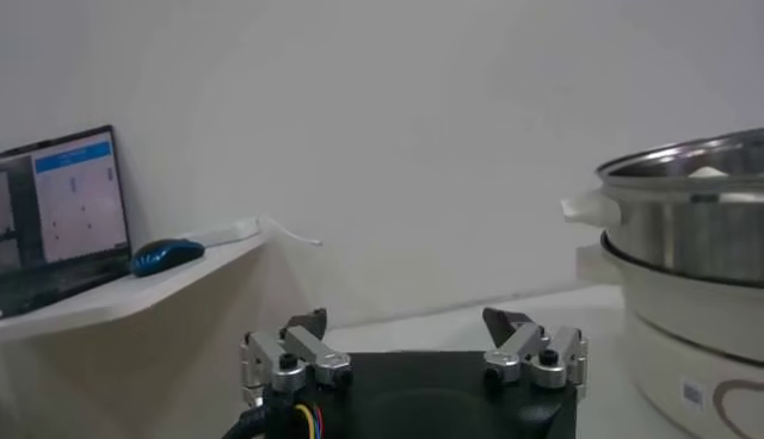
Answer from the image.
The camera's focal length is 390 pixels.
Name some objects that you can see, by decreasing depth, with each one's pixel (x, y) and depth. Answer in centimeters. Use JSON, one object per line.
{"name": "laptop", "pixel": [63, 232], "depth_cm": 71.6}
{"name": "blue computer mouse", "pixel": [155, 257], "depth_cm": 49.3}

